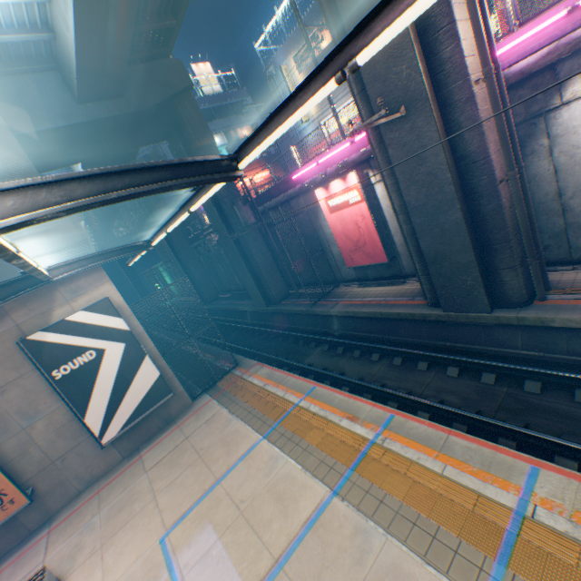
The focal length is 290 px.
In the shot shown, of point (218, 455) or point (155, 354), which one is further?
point (155, 354)

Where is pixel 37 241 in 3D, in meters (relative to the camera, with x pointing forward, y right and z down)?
(9.72, -8.46, -1.62)

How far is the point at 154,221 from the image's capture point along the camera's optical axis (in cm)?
2923

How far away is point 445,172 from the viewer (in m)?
7.99

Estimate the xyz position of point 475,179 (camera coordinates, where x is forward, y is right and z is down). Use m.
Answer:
(7.90, 5.03, -3.03)

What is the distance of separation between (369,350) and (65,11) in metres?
16.3

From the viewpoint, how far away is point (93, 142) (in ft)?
49.2

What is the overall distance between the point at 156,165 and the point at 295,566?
690cm

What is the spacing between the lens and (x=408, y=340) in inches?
461

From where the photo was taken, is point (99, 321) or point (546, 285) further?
point (99, 321)

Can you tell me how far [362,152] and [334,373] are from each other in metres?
9.18

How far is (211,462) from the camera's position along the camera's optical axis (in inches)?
338

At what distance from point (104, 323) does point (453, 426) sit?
11.1 m

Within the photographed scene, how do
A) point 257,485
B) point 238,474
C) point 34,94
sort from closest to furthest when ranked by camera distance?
point 257,485
point 238,474
point 34,94

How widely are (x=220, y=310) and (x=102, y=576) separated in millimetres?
22318

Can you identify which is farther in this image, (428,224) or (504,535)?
(428,224)

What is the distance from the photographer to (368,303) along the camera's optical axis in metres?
13.7

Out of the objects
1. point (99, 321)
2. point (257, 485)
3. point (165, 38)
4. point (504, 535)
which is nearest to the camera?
point (504, 535)

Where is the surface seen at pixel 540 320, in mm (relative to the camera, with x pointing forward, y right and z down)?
(8117, 6988, 824)

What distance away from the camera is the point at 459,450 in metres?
5.76

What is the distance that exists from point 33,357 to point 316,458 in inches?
353

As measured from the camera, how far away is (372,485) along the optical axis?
5.90m

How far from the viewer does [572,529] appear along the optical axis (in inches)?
161
